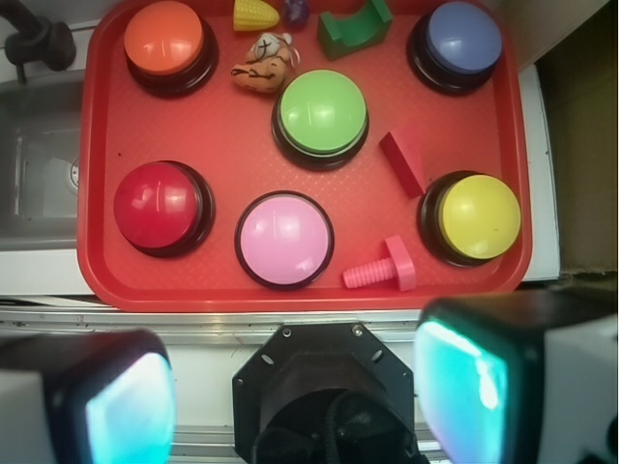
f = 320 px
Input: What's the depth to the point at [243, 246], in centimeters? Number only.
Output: 26.3
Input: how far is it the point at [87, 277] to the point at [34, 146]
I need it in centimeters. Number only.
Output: 14.7
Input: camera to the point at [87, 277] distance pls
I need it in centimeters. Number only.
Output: 27.9
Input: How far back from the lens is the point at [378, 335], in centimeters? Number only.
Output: 28.4
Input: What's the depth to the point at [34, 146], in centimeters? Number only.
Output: 29.7
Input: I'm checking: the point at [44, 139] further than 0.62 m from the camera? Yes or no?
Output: no
